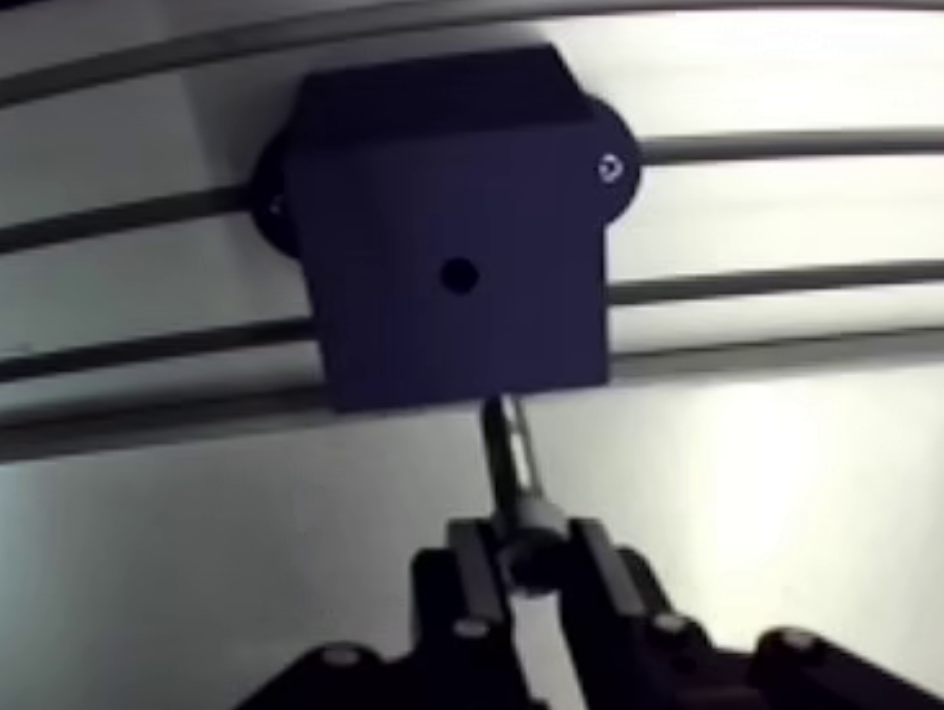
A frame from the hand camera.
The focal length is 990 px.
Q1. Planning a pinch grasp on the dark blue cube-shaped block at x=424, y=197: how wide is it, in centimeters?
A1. It measures about 10.7cm.

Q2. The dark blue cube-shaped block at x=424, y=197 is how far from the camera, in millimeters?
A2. The depth is 226mm.

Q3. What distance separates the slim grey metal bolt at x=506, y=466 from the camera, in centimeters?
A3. Roughly 18.7cm.

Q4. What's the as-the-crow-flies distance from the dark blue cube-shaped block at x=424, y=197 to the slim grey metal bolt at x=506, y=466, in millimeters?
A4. My estimate is 75mm.

